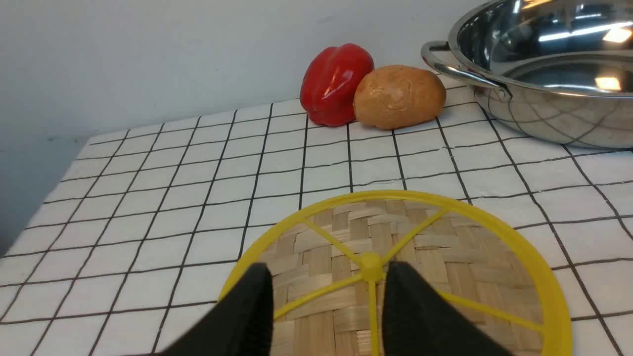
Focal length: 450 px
- What's the camera's distance to point (x=370, y=66) (mm)? Reply in plain English.
- Estimated at 485 mm.
- What's the camera's distance to the lid at (x=445, y=256) (mm)? Reply in plain English.
- Looks like 306 mm.
- Camera-to-point (x=515, y=70) range (mm)? Reply in plain English.
- Around 513 mm.
- what is distance of point (x=516, y=242) to the camera
[mm] Reply in plain English.
- Depth: 308 mm.
- Point (x=270, y=178) — depth (mm)? Reply in plain English.
- The depth is 448 mm.
